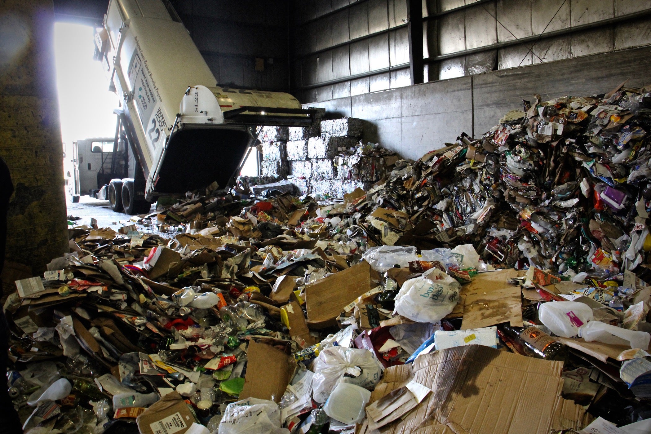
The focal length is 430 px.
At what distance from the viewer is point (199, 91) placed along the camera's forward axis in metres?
6.00

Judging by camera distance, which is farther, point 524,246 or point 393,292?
point 524,246

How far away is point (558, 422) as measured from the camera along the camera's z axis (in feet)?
5.23

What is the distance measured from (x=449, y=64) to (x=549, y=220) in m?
5.63

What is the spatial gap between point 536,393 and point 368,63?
9.82m

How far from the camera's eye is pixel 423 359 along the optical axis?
203cm

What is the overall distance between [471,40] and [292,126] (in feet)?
13.9

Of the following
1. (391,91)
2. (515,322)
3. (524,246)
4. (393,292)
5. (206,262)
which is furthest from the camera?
(391,91)

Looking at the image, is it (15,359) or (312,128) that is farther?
(312,128)

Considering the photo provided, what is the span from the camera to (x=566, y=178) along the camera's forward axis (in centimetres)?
407

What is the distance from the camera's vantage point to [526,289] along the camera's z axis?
252 centimetres

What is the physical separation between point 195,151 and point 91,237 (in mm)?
2374

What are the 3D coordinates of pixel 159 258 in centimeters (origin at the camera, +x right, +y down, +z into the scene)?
(-137, 34, 354)

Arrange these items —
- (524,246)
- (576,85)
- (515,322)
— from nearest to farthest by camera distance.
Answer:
(515,322), (524,246), (576,85)

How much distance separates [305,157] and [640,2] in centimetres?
612

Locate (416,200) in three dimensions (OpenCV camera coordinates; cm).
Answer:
(121, -22, 568)

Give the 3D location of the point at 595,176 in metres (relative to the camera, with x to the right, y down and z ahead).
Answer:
(2.39, -0.36, 3.79)

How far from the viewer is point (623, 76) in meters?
4.88

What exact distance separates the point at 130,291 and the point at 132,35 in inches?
208

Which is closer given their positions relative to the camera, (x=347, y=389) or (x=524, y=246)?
(x=347, y=389)

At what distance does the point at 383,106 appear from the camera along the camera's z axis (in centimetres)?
797

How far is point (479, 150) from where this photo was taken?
493 centimetres

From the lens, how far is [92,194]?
32.0 feet
